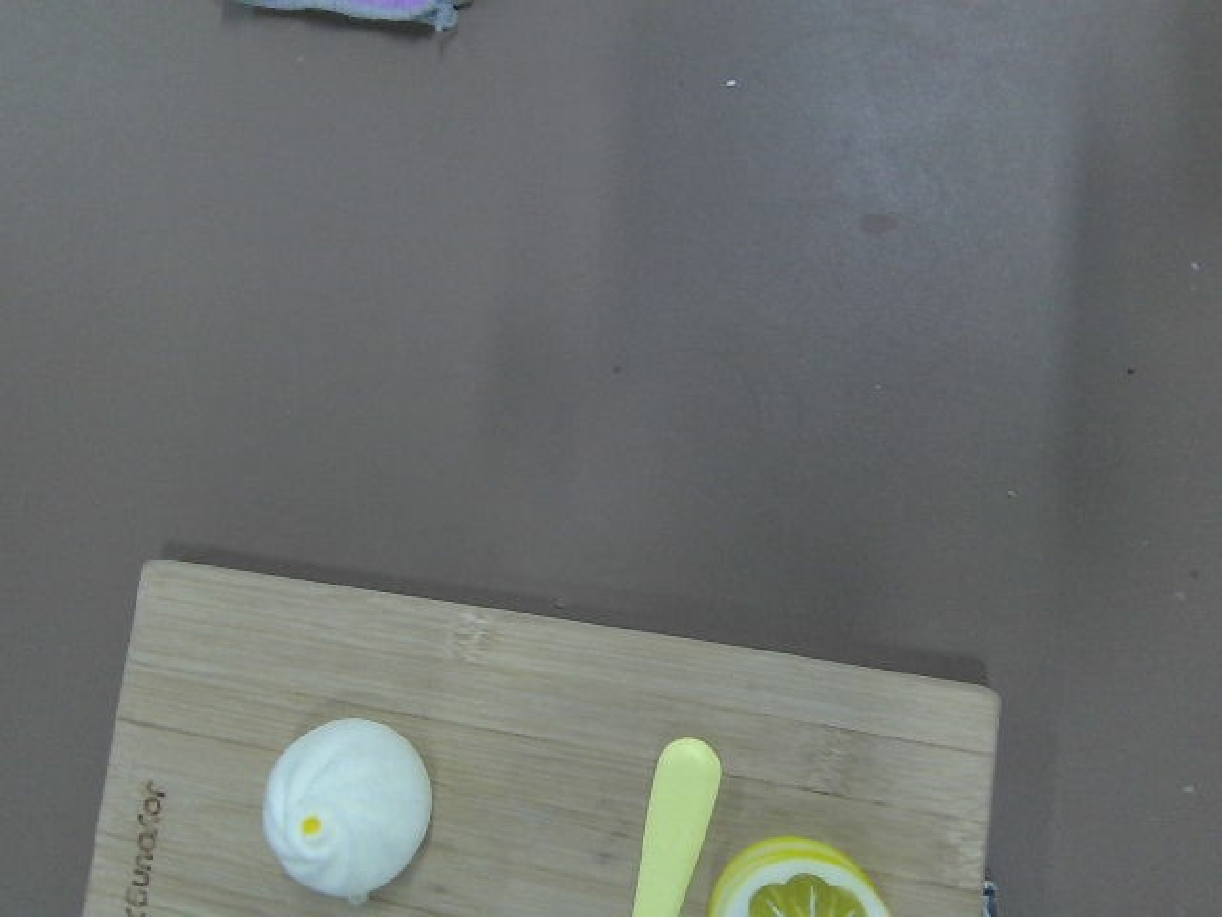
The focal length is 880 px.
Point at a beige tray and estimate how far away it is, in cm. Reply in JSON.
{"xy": [541, 721], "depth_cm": 32.3}
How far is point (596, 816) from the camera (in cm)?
31.5
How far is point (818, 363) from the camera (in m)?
0.336
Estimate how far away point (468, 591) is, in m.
0.352
